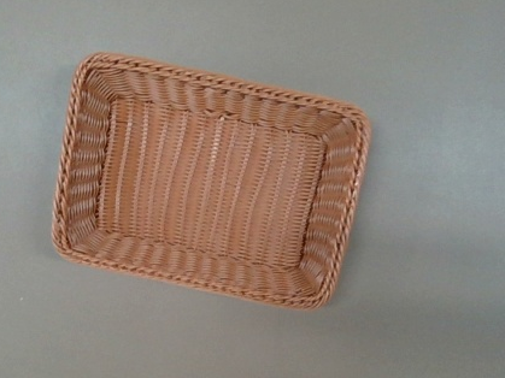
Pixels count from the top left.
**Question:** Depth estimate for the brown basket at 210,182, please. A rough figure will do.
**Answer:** 60 cm

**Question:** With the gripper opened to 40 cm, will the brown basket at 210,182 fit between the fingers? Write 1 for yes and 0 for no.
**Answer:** 1

